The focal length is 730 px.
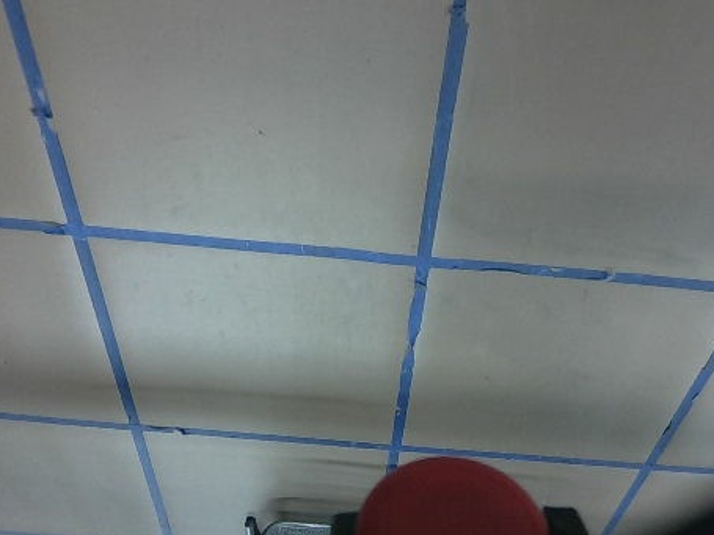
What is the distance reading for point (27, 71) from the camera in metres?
0.43

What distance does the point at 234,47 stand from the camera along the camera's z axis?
41.3cm

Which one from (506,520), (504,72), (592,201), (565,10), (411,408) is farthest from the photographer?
(411,408)

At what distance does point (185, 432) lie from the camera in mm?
679

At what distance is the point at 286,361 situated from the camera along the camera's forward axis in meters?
0.60

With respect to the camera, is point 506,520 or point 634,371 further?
point 634,371

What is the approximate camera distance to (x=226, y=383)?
2.045 ft

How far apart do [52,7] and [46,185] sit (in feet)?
0.42

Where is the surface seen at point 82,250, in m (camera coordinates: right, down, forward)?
(-0.195, -0.012, 0.529)

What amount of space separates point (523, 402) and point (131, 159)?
1.208ft

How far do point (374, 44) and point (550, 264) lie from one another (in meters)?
0.20

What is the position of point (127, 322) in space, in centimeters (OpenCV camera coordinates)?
(-17.8, 4.3, 57.8)

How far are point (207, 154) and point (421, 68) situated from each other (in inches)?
5.72

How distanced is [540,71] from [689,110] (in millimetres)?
92

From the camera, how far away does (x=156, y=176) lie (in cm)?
47.8

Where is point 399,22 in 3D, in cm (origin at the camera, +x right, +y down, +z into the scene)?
(2.3, -13.1, 39.4)

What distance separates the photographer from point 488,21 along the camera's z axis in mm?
389

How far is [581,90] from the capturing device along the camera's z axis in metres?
0.41

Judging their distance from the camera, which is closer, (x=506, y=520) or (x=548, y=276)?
(x=506, y=520)

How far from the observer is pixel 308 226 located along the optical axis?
19.60 inches

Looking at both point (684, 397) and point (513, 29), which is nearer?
point (513, 29)

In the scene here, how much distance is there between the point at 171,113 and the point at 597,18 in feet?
0.81

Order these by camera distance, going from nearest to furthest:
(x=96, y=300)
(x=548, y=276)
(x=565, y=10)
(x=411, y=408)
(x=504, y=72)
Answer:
1. (x=565, y=10)
2. (x=504, y=72)
3. (x=548, y=276)
4. (x=96, y=300)
5. (x=411, y=408)
